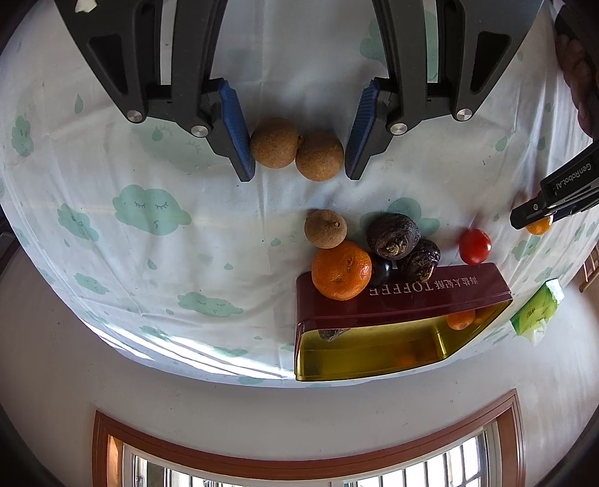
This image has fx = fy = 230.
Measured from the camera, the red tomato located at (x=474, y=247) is 15cm away.
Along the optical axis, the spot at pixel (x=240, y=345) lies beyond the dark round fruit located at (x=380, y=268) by 13cm.
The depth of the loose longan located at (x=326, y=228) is 13cm.
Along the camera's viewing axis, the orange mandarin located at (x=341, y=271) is 14cm out.
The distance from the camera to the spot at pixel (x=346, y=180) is 13cm.
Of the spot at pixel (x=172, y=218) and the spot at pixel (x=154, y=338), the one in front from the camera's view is the spot at pixel (x=172, y=218).
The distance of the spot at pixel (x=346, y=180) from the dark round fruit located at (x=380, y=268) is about 7cm.
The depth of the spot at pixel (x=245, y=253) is 17cm.
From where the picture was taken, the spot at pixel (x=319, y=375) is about 27cm away.
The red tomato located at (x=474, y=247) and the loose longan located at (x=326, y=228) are 13cm apart.
